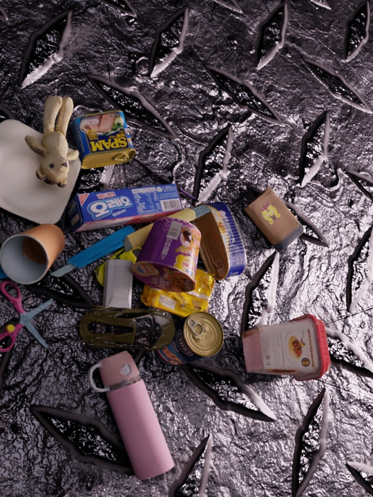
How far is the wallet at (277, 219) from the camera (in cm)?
128.0
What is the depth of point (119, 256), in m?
1.096
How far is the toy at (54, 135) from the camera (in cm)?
107.2
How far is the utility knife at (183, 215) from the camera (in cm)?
112.9
